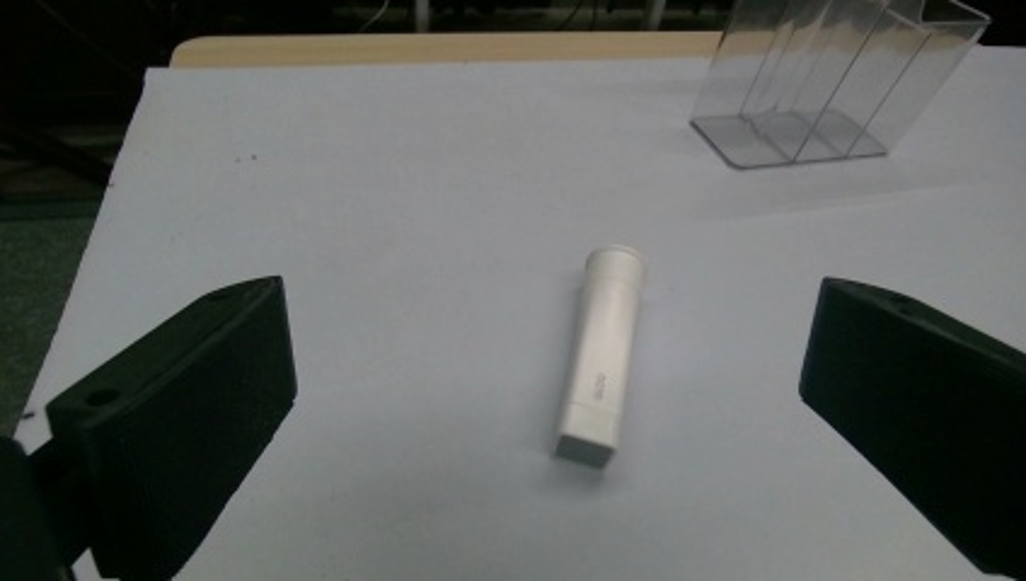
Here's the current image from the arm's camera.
**If you push the organiser seen at (x=836, y=81) toward the centre of the photo, on which side of it are you, right or left?**
right

**If the camera had to face the organiser seen at (x=836, y=81) squarely, which way would it rotate, right or left?**
right

